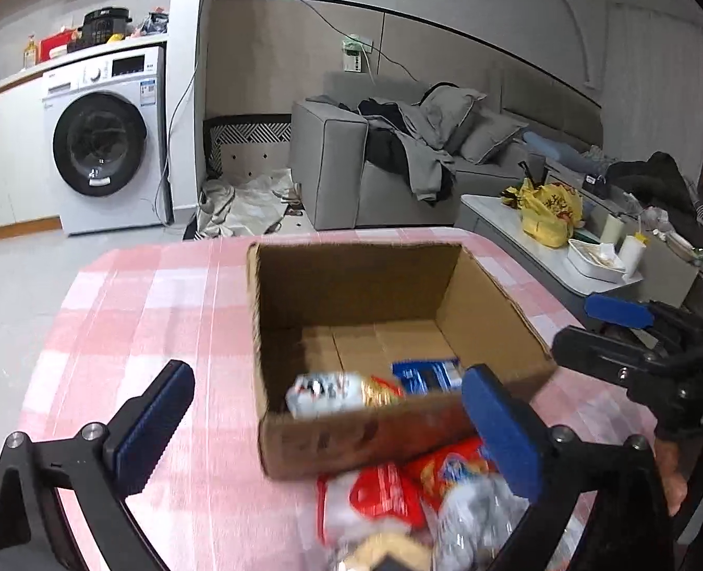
Prompt: For this image, determine the depth of the yellow bag @ (548,209). Answer in centimetres. Number only.
Response: 104.3

Prompt: From the blue cookie pack @ (427,373), how far is the red packet @ (383,490), in centimetres? Number only.
Response: 13.9

Prompt: For this image, determine the depth of the open cardboard box @ (351,283). Answer in centimetres. Number only.
Response: 33.8

Prompt: Is the blue cookie pack @ (427,373) in excess of 10 cm from the lens? Reply YES or NO.
Response: YES.

Prompt: The washing machine @ (101,142): more than 200 cm from the lens or not? Reply YES or NO.
Response: NO.

Prompt: From where this photo was taken, how far away is the pink checked tablecloth @ (154,319), in centimetres? Number only.
Response: 35.4

Prompt: Camera-wise, pixel (168,503) or pixel (444,324), which is closer?
Response: pixel (168,503)

Prompt: Guess how far the red packet @ (383,490) is from the lens. Answer in centimetres. Number only.
Response: 19.6

